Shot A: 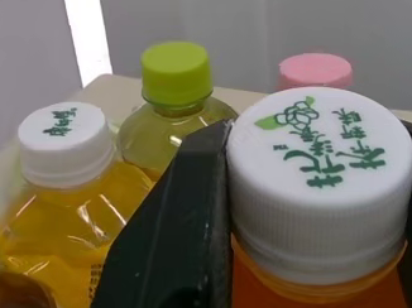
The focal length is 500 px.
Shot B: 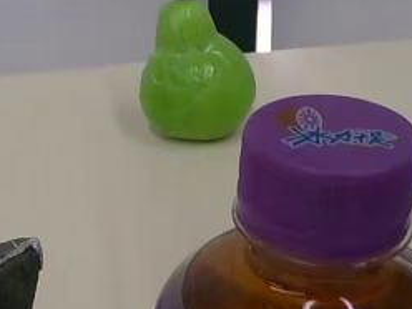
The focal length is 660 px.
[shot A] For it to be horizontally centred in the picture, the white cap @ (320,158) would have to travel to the left.
